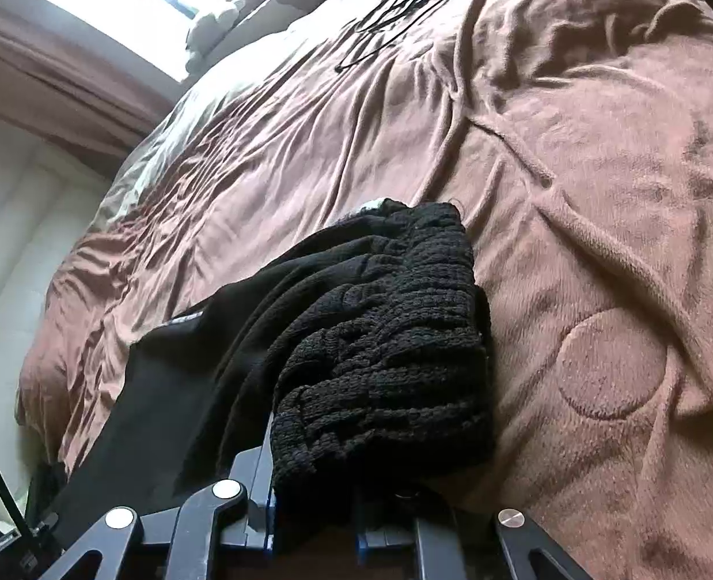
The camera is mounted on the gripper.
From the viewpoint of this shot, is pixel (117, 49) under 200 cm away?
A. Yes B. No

A

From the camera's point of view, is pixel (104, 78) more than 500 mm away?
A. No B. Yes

B

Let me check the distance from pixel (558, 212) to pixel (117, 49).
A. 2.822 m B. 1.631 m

B

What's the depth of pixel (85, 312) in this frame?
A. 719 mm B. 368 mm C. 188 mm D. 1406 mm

A

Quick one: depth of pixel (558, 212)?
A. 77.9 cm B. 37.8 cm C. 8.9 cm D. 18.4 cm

D

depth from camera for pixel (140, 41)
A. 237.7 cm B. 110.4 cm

B

